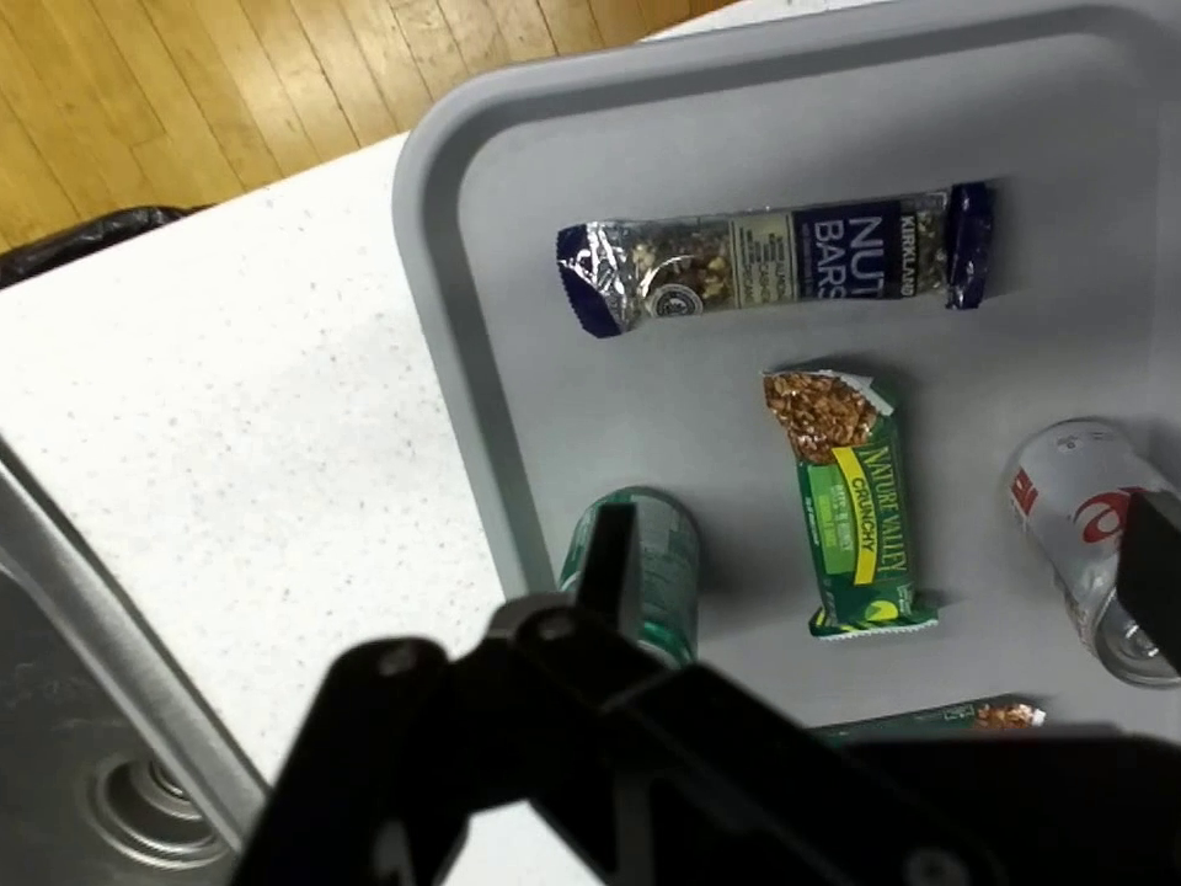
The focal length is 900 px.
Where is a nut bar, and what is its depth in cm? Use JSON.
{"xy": [897, 247], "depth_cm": 33.0}
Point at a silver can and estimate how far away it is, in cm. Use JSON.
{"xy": [1078, 471], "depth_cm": 33.8}
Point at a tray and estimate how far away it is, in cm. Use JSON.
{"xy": [1067, 100], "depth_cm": 32.5}
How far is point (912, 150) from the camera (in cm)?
33.4
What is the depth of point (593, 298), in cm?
34.9
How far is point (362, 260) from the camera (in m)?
0.360
